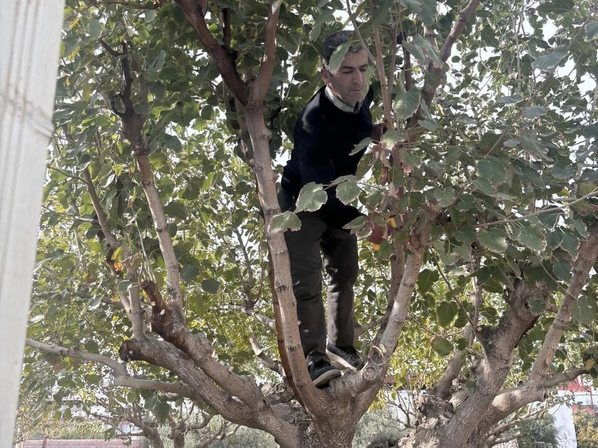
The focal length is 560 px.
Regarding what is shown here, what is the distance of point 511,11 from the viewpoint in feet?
9.80

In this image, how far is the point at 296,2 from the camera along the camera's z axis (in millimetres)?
2494

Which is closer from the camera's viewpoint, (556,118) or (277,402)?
(556,118)

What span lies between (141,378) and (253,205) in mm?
1608

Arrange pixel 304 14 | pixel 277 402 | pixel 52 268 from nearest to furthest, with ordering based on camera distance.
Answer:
pixel 304 14
pixel 277 402
pixel 52 268

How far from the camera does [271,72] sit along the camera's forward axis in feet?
7.73

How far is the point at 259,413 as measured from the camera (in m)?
2.98

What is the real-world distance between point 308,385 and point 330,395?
25 cm

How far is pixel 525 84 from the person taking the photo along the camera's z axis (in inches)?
141

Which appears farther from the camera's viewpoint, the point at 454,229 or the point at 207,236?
the point at 207,236

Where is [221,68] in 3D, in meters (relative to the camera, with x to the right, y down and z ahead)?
(-0.33, -0.66, 2.37)

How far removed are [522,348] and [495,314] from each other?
0.28 m

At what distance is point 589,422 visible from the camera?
2073cm

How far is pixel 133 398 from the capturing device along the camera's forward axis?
4.07m

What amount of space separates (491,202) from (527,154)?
75 centimetres

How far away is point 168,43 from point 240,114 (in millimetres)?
484

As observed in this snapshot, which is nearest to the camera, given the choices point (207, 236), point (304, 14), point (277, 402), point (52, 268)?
point (304, 14)

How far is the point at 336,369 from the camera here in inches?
113

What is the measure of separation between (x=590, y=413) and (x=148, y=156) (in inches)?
920

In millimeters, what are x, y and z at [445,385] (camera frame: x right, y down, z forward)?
(1158, 1280, 4406)

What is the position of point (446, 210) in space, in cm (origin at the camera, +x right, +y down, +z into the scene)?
(65, -6, 245)

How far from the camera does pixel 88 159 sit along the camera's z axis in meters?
2.83

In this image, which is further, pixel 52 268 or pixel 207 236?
pixel 52 268
